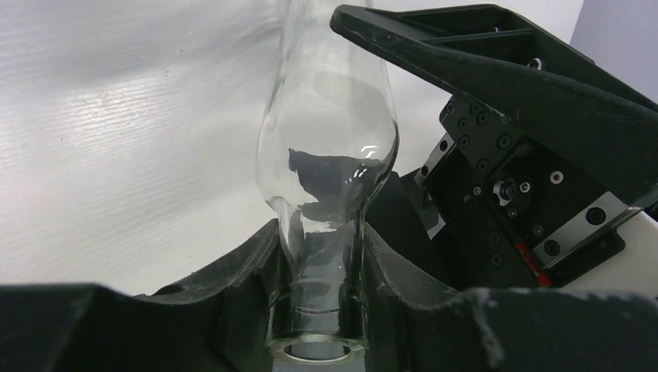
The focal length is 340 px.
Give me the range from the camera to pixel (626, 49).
56.2 cm

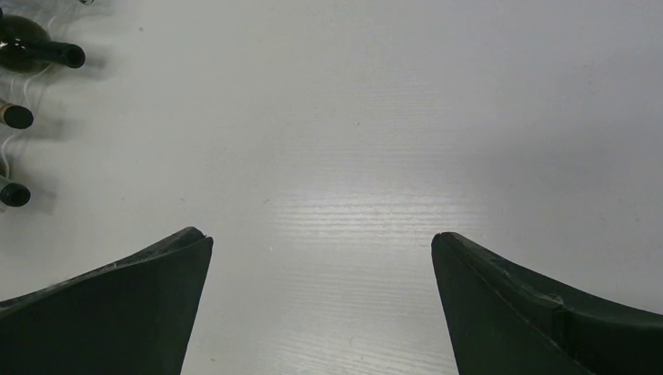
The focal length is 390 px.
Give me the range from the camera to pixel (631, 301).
27.4 cm

